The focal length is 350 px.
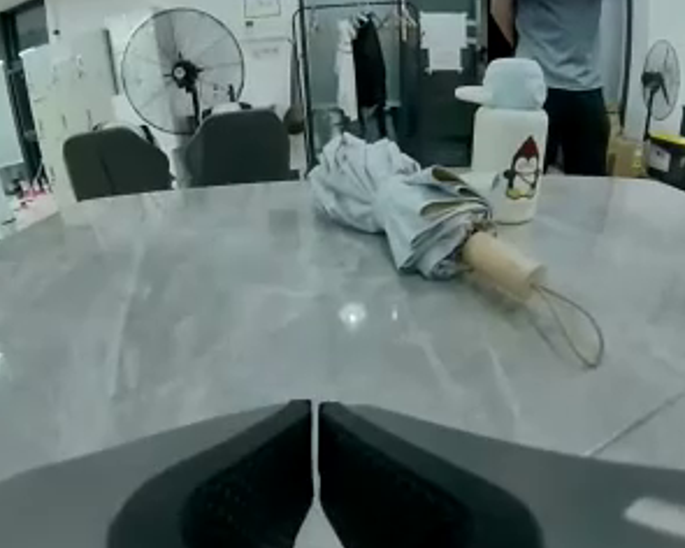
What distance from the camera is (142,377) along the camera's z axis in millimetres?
208

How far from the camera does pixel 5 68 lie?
93.12 inches

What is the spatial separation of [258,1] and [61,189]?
7.975 ft

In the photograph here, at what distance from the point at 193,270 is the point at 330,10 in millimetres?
3174

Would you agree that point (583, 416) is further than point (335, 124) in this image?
No

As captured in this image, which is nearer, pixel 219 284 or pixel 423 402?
pixel 423 402

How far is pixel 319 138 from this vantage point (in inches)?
127.62

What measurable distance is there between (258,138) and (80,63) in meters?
2.23

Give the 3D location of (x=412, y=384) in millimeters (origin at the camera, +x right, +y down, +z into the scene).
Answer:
(42, 66, 205)

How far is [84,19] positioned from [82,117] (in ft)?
3.23

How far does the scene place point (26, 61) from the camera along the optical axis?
195.0 centimetres

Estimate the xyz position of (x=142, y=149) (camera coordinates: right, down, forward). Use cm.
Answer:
(-76.6, -47.0, 116.2)

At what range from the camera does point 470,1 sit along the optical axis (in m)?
2.63

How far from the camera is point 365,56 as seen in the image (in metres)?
2.43

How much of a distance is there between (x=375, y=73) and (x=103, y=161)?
84.44 inches

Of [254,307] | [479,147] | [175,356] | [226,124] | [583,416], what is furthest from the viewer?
[226,124]

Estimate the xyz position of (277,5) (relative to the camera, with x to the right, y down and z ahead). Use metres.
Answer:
(-0.500, -2.182, 2.333)

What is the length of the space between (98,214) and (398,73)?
3.16 meters

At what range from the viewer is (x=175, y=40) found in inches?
93.76

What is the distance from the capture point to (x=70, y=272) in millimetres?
330

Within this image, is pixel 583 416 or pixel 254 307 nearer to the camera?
pixel 583 416

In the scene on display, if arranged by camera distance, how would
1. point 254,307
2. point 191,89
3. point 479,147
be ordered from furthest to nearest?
point 191,89
point 479,147
point 254,307

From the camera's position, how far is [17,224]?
2524mm
